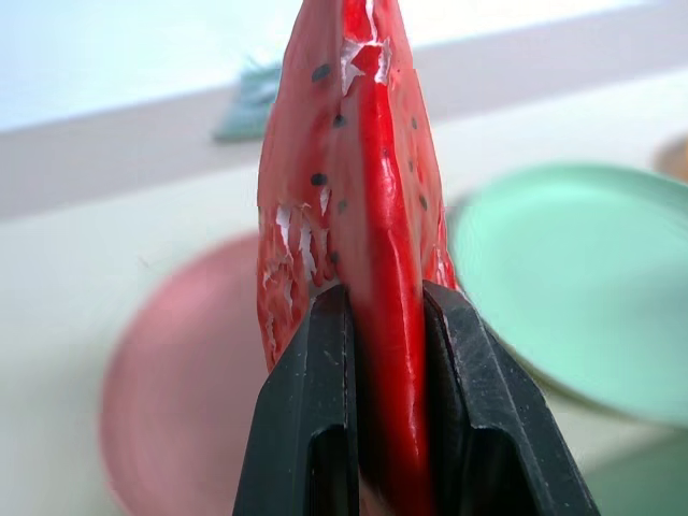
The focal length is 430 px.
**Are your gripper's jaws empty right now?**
No, they are closed on something.

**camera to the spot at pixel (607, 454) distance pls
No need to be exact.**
193 mm

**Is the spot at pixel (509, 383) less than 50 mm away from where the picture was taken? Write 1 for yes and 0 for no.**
0

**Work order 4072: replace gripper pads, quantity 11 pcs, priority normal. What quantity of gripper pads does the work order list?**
The work order lists 11 pcs.

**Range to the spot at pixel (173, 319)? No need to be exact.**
266 mm

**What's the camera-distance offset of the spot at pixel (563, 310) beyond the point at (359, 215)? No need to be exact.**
178 mm

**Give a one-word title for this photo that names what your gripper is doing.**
Gripping

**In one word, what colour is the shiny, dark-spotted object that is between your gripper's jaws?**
Red

